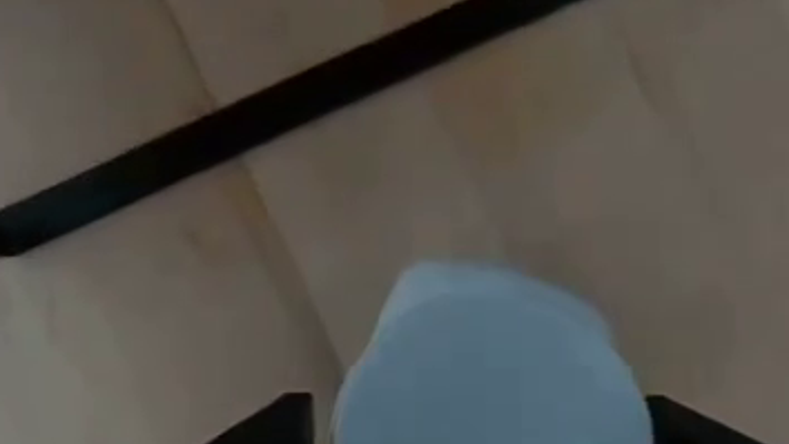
Is the white cap at (486, 438) at a distance of less than 40 mm from the tips of the gripper fingers? Reply YES or NO.
YES.
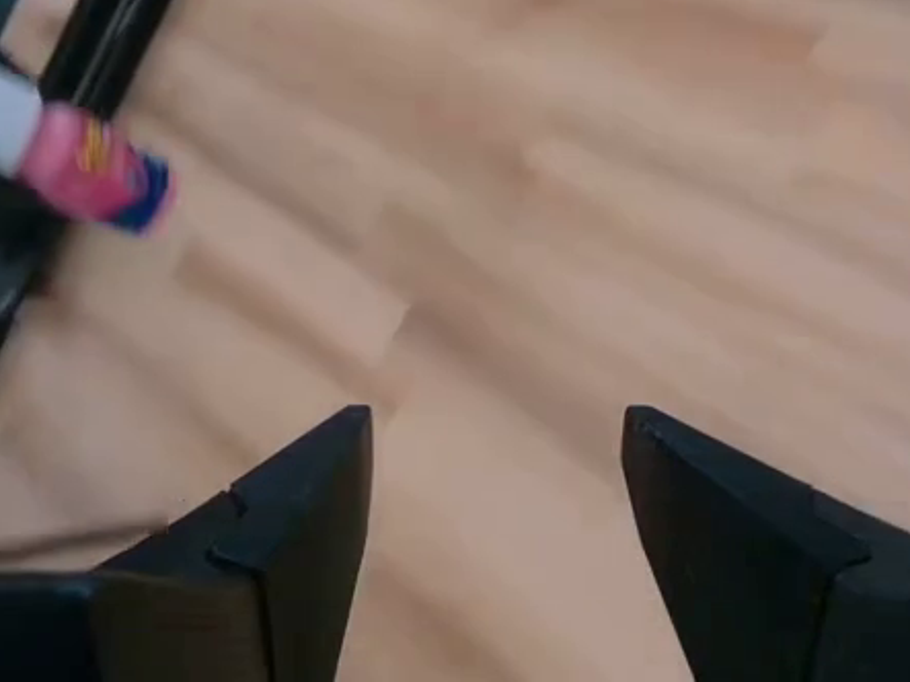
Is the pink bottle at (68, 148) at a distance of less than 300 mm from the tips of the gripper fingers? Reply YES or NO.
YES.
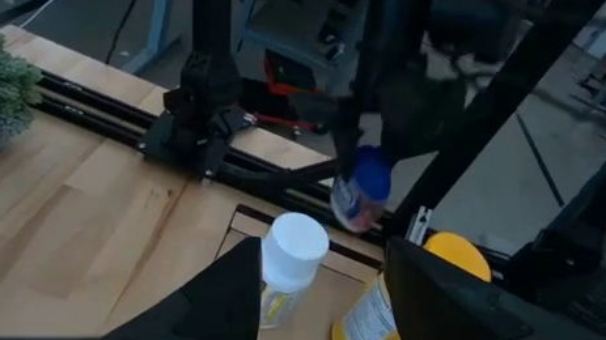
Is the white-capped bottle at (287, 260) at a distance of less than 300 mm from the tips of the gripper fingers? Reply YES or NO.
YES.
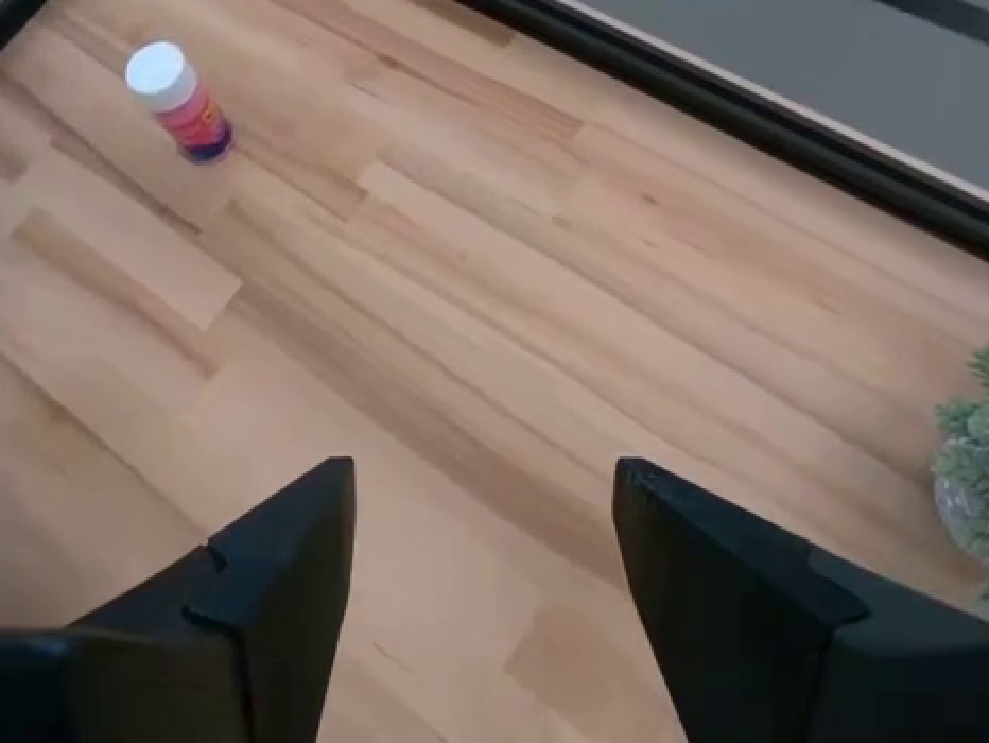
Is the white cap at (181, 98) at a distance of less than 600 mm from the tips of the gripper fingers? Reply YES or NO.
YES.
